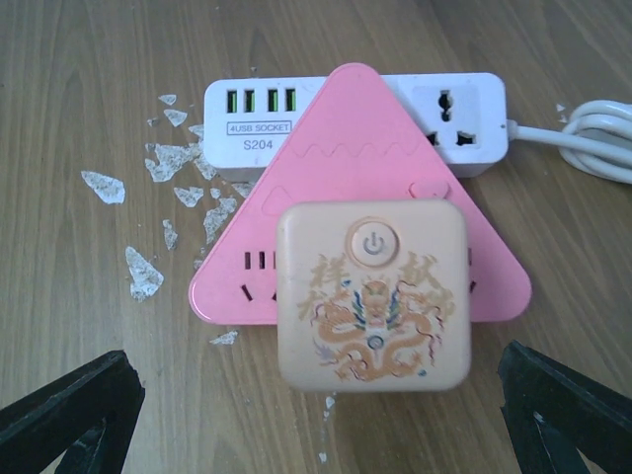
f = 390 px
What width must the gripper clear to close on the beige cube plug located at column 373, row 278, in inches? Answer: 2 inches.
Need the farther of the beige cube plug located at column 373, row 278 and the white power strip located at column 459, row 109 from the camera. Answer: The white power strip.
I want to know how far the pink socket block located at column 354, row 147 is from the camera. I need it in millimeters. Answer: 169 millimeters.
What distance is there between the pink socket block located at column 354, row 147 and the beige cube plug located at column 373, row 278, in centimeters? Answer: 8 centimeters.
